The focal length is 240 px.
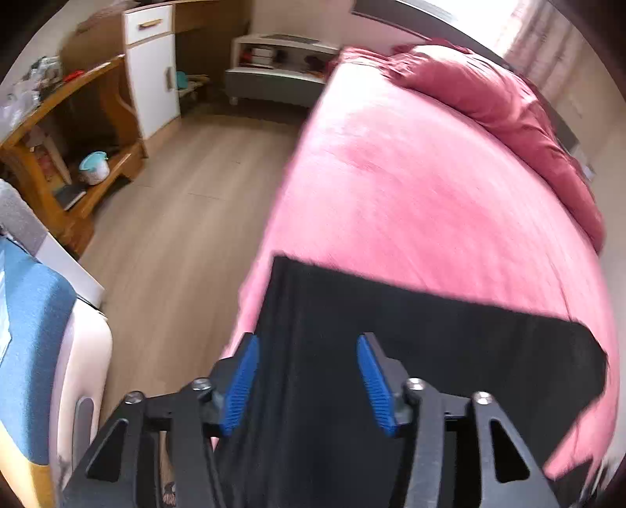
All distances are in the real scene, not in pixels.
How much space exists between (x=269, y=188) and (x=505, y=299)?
81.6 cm

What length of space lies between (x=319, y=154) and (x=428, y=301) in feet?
0.69

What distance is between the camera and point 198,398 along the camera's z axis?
2.58 inches

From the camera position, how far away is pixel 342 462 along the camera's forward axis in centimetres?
12.2

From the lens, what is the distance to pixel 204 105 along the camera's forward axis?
111.2 cm

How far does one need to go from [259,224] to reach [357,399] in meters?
0.70

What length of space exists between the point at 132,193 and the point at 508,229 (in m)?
1.16

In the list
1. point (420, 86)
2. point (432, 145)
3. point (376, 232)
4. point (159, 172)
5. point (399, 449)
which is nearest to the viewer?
point (399, 449)

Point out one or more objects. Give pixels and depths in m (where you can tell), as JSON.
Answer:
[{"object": "red duvet", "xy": [509, 113]}, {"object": "black pant leg", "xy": [410, 351], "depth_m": 0.166}, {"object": "white cabinet", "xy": [155, 74]}, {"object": "wooden floor", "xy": [175, 219], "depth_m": 0.725}, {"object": "wooden desk", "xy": [58, 129]}]

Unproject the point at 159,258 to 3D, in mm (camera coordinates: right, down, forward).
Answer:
(-466, -46, 650)

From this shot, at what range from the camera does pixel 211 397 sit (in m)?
0.07

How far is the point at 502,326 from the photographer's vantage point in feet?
0.61

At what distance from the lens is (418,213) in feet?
0.79

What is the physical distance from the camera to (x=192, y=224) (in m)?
0.72

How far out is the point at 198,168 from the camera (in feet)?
2.79

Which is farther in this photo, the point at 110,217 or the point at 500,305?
the point at 110,217

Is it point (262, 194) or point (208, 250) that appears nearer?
point (208, 250)

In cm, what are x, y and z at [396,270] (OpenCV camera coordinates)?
(7.8, -0.3, 20.3)
